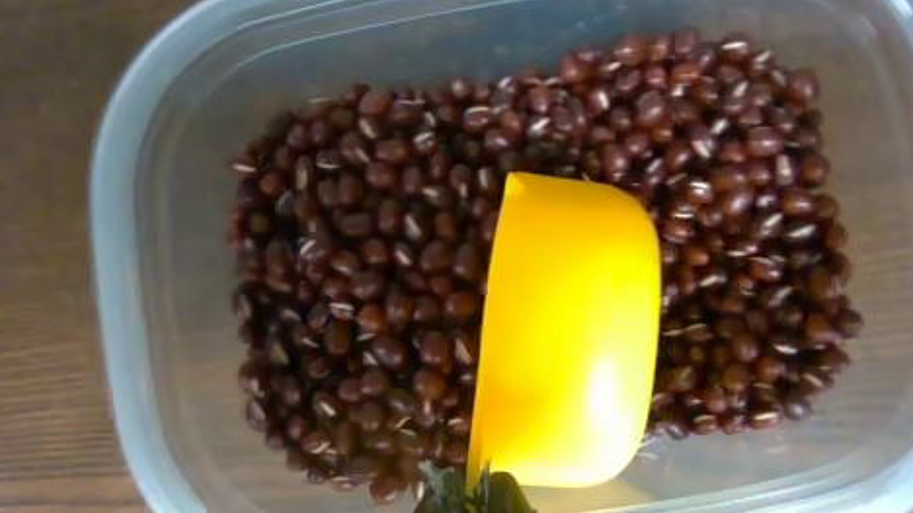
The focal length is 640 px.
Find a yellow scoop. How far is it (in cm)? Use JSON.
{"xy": [572, 307], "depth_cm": 11.2}
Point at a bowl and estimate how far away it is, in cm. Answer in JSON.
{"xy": [463, 4], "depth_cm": 12.6}
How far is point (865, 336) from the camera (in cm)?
17.7
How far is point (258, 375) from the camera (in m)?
0.138
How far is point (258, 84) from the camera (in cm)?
13.4
